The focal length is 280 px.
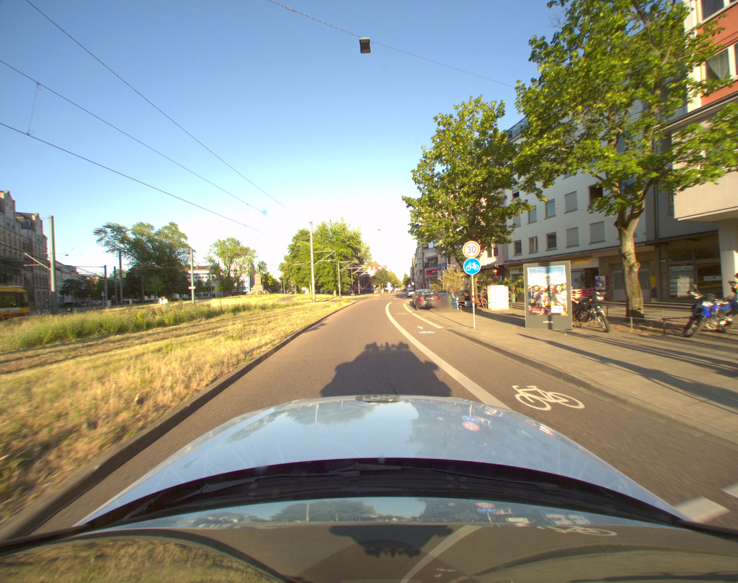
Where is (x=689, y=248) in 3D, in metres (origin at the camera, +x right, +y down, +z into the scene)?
(18.83, -2.46, 16.51)

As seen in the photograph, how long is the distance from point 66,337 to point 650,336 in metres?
18.8

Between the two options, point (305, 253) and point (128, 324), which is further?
point (305, 253)

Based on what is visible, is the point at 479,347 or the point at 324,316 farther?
the point at 324,316

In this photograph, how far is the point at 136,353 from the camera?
6.54 m

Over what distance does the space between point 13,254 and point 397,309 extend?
88167 mm

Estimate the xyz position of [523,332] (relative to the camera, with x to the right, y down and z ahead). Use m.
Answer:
(4.81, 1.34, 8.87)

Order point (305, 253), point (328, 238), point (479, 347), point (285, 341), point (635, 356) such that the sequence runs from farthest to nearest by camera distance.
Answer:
point (305, 253) → point (328, 238) → point (285, 341) → point (479, 347) → point (635, 356)

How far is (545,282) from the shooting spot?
9771mm

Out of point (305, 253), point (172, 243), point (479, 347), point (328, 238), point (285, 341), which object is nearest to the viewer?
point (479, 347)

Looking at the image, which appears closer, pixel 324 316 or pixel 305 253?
pixel 324 316

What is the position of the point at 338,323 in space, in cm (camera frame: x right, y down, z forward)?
(-170, 157, 1313)

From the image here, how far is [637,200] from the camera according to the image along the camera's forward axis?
8.84 m

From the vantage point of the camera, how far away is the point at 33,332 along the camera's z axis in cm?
931

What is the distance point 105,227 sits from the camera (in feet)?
199

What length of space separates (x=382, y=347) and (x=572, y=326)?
22.4 ft

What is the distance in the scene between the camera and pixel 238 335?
28.2ft

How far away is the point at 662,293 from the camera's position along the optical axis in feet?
58.0

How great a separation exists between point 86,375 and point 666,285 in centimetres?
2690

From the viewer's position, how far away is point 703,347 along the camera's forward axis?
6.19 meters

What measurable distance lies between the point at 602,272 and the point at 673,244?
4327 mm

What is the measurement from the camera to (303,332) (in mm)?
10193

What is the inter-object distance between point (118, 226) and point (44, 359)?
248 ft
